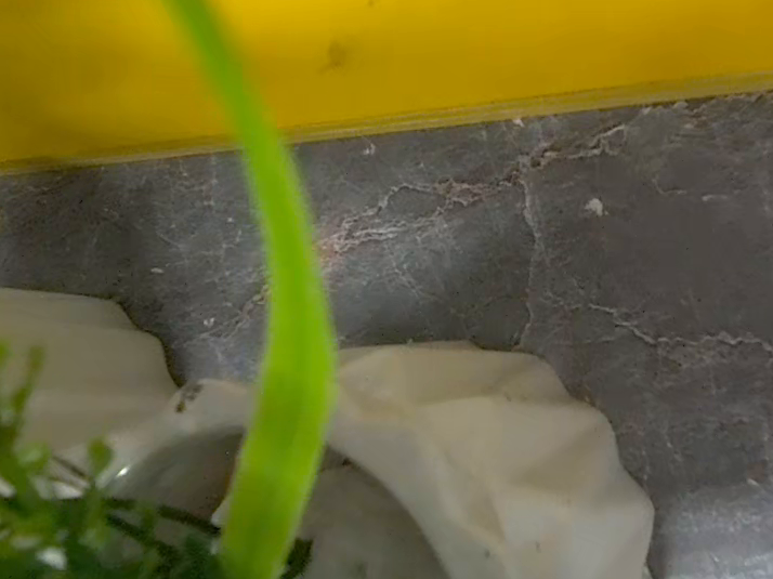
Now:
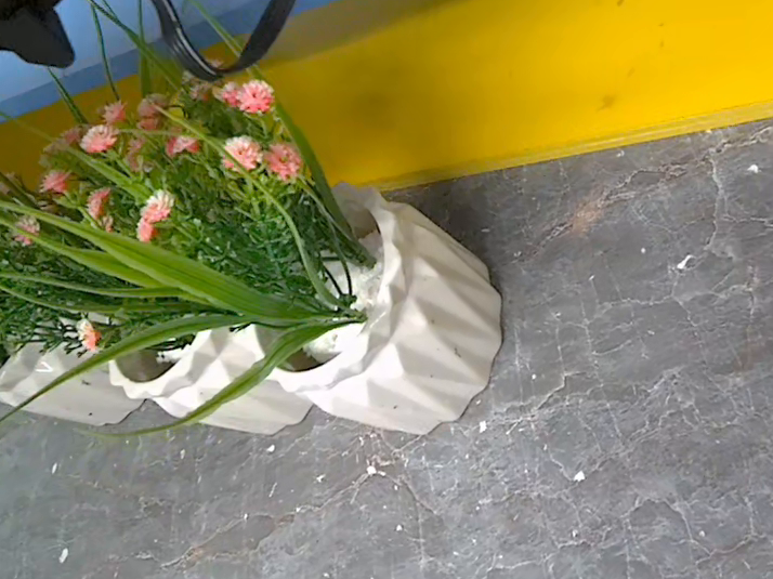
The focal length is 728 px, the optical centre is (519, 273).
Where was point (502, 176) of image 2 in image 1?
[178, 171]
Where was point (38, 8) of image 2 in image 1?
moved
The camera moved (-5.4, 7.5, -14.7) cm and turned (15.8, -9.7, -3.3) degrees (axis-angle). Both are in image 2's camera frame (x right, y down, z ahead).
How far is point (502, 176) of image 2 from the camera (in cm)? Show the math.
In image 1: (178, 171)
Lens distortion: small, but non-square pixels can throw off triangulation
Depth by eye: about 37.5 cm
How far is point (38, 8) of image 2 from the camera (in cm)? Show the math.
In image 1: it moved, so can't triangulate
Depth by eye: about 19.3 cm
